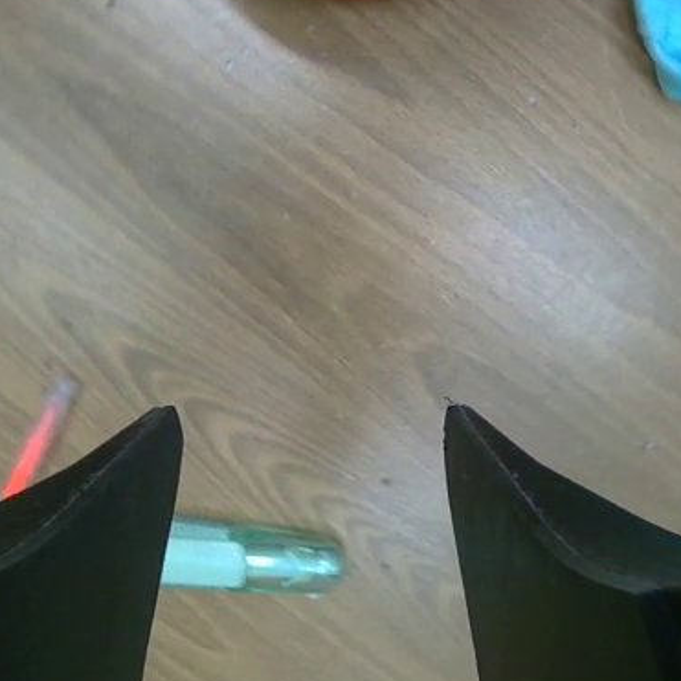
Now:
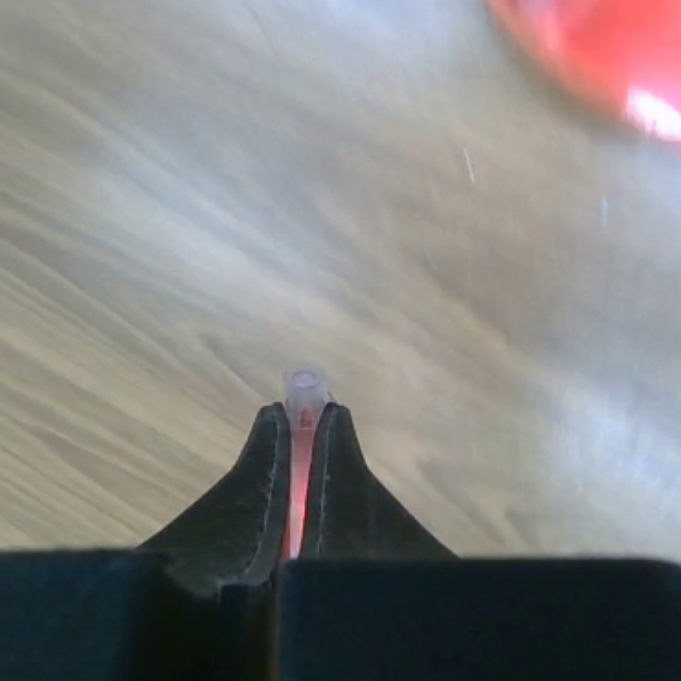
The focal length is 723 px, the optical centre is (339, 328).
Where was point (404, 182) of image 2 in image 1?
[56, 11]
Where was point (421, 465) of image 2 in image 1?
[46, 296]
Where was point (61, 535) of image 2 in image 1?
out of view
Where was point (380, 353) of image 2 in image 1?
[18, 176]
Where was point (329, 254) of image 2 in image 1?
out of view
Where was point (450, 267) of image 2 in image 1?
[91, 98]
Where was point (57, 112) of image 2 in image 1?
out of view
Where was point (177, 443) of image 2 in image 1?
out of view
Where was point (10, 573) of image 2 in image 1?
on the gripper
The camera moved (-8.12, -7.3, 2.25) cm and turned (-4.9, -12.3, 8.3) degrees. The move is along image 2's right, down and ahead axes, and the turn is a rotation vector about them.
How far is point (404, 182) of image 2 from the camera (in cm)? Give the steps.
Same point in image 1: (56, 11)
Lens distortion: small
Without the rotation = (56, 11) rotated by (4.9, 12.3, -8.3) degrees = (171, -9)
Shift in x = 171 − 404 = -233 px
Pixels from centre = 171 − 339 = -168 px
Depth = (focal length × move right − pixels from centre × move ahead) ÷ shift = (723 × (-8.12) − (-168) × 2.25) ÷ (-233) = (-5870.76 − (-378)) ÷ (-233) = -5492.76 ÷ (-233) = 23.6 cm
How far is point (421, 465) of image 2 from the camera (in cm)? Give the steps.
Same point in image 1: (46, 296)
Lens distortion: small
Without the rotation = (46, 296) rotated by (4.9, 12.3, -8.3) degrees = (207, 267)
Shift in x = 207 − 421 = -214 px
Pixels from centre = 207 − 339 = -132 px
Depth = (focal length × move right − pixels from centre × move ahead) ÷ shift = (723 × (-8.12) − (-132) × 2.25) ÷ (-214) = (-5870.76 − (-297)) ÷ (-214) = -5573.76 ÷ (-214) = 26.0 cm
